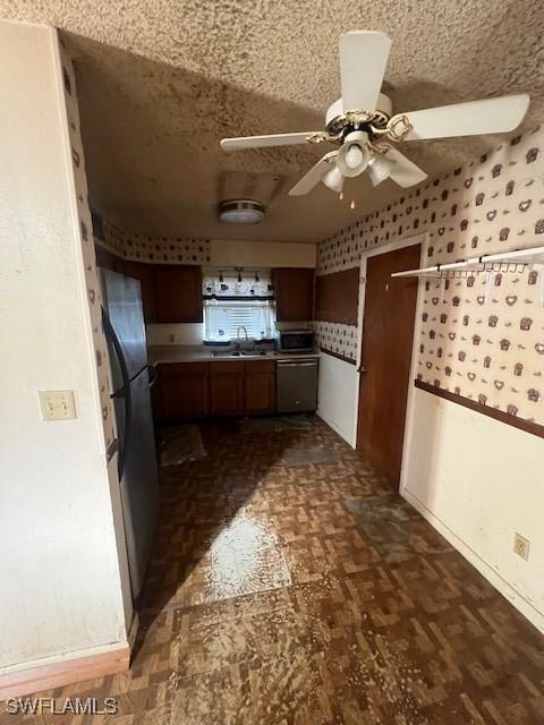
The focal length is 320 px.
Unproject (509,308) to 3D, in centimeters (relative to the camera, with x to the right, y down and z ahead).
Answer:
(121, -27, 161)

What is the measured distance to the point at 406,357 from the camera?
241cm

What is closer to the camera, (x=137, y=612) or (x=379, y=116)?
(x=379, y=116)

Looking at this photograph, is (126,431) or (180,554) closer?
(126,431)

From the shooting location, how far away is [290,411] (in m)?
4.19

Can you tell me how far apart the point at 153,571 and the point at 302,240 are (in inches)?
143

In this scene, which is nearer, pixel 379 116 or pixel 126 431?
pixel 379 116

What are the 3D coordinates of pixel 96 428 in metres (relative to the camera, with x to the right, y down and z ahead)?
(-0.66, 0.25, 1.19)

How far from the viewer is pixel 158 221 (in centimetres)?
306

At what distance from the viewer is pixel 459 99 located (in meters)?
1.29

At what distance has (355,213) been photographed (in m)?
2.83

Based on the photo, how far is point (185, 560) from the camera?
187 centimetres

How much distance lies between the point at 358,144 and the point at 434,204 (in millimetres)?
1351

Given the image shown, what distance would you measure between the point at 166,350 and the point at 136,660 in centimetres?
324

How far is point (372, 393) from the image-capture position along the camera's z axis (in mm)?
2916

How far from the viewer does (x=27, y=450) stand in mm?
1161

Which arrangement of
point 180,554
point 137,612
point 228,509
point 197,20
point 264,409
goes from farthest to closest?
1. point 264,409
2. point 228,509
3. point 180,554
4. point 137,612
5. point 197,20

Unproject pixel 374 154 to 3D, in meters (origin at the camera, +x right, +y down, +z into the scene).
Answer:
(0.37, -0.76, 1.15)

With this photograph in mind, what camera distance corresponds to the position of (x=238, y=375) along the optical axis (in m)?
3.94

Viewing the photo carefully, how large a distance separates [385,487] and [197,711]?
1892 millimetres

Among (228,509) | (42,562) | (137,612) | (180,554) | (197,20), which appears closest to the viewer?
(197,20)

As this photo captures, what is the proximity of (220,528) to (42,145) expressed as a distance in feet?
7.10

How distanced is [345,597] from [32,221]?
7.04ft
